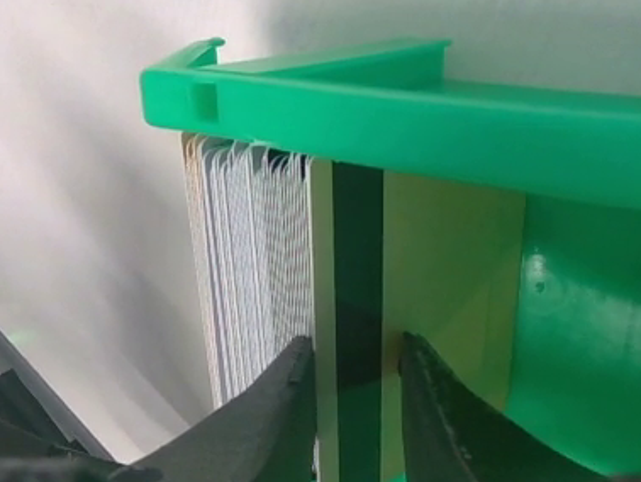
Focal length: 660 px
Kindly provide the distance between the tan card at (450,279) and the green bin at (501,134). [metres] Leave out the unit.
0.071
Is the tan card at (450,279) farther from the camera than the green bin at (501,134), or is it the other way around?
tan card
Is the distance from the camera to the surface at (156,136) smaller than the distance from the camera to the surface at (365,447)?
no
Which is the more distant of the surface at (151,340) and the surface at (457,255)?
surface at (151,340)
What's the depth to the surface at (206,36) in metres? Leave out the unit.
0.216
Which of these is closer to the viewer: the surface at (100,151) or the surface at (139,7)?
surface at (139,7)
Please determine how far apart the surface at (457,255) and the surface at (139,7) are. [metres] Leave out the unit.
0.149
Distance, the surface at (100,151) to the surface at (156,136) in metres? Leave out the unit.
0.039
